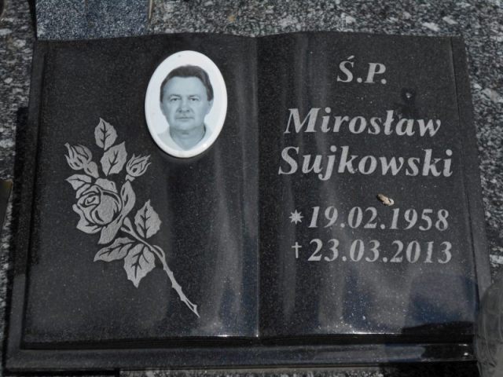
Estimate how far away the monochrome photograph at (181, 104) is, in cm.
117.0
